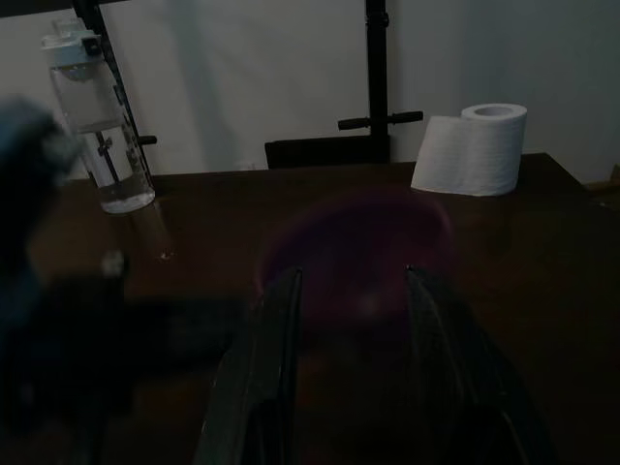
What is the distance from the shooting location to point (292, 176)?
1.892 ft

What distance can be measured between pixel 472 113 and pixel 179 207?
14.81 inches

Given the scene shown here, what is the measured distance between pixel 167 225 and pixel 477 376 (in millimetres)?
462

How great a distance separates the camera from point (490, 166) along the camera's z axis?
42.9 centimetres

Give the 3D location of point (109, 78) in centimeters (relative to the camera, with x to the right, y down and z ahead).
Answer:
(-25.5, -19.1, 50.1)

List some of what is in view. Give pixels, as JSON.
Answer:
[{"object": "cup", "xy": [357, 242]}]

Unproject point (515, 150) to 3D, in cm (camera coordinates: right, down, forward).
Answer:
(21.9, -8.4, 42.4)

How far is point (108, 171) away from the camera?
0.508m

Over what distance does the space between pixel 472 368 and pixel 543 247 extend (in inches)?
13.12

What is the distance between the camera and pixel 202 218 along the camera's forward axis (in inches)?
19.19

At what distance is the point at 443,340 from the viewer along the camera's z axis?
7.6 centimetres

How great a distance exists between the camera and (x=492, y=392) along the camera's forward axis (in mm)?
67

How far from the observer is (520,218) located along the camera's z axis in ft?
1.304

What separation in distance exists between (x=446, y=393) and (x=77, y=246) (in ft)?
1.597

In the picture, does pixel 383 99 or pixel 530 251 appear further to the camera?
pixel 383 99

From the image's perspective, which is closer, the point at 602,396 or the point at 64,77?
the point at 602,396

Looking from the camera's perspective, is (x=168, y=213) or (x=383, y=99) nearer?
(x=168, y=213)

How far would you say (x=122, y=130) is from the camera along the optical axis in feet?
1.689
